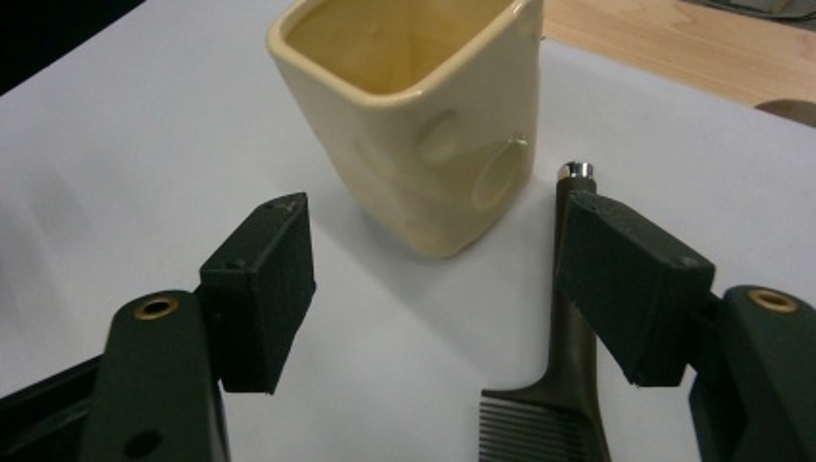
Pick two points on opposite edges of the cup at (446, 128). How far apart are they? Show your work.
Actual span ≈ 9.7 cm
Edge pixels: (312, 128), (535, 128)
Apparent span = 535 - 312 = 223 px
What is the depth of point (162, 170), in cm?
30.1
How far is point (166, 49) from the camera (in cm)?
38.9
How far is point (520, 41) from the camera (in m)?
0.141
